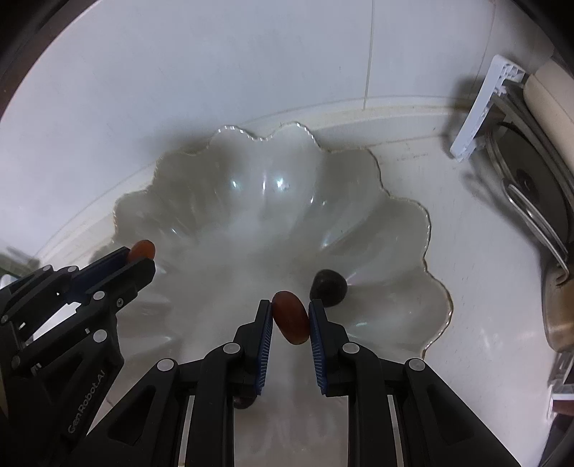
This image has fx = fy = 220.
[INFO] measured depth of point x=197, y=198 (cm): 20
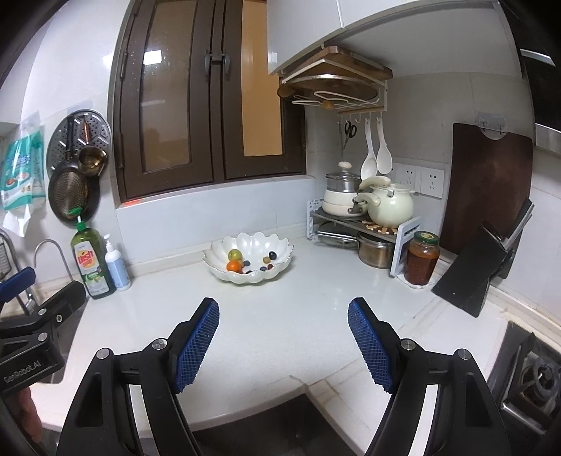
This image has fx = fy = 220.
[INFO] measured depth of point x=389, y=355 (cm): 7
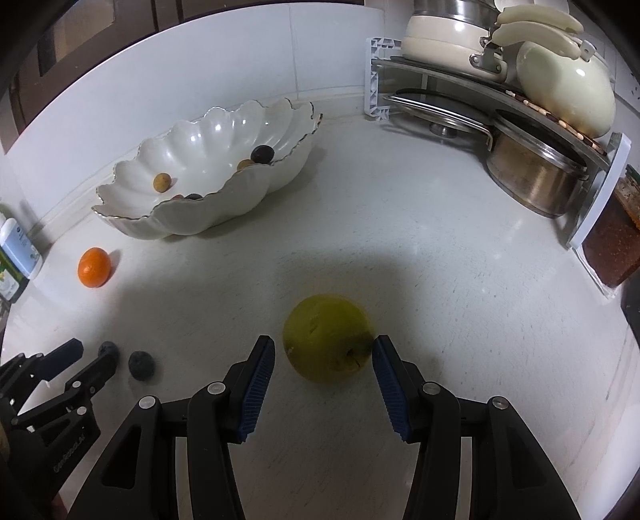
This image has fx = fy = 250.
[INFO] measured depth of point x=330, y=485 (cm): 10
